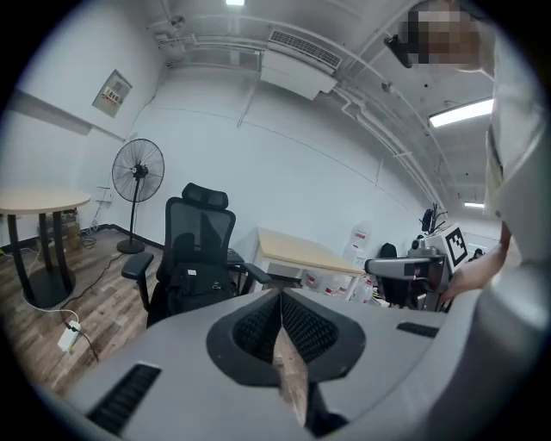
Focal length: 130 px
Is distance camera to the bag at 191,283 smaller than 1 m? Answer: Yes
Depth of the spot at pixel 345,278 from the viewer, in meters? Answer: About 1.625 m
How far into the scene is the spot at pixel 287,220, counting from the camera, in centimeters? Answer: About 186.9 cm
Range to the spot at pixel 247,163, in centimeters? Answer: About 166.3 cm
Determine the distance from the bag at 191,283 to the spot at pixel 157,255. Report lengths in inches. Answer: About 58.7 in
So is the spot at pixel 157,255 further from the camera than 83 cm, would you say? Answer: Yes
